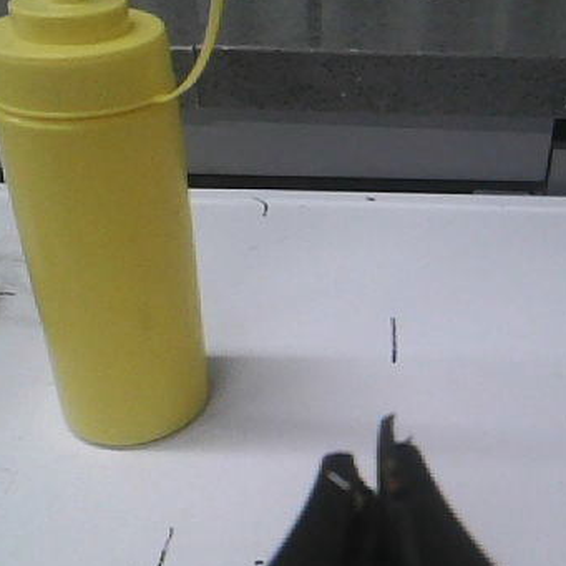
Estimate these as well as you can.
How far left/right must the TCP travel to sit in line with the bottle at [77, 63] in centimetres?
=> left by 9.1
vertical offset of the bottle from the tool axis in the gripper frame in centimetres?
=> up by 4.7
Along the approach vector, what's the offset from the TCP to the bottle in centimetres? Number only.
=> 16.3
